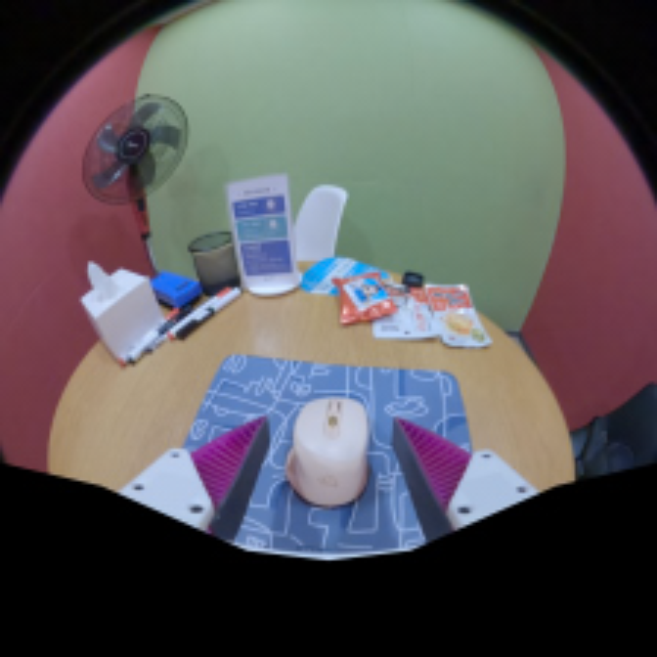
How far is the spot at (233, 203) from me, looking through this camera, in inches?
That's 14.0 inches.
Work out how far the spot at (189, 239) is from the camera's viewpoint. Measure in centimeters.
Close to 121.0 centimeters.
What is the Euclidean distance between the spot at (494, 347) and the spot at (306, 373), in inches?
About 11.2 inches.
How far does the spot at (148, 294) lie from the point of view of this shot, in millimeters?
Roughly 332 millimeters from the viewpoint.
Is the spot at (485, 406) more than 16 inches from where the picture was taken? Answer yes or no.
no
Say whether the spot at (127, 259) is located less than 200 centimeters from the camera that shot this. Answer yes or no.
yes
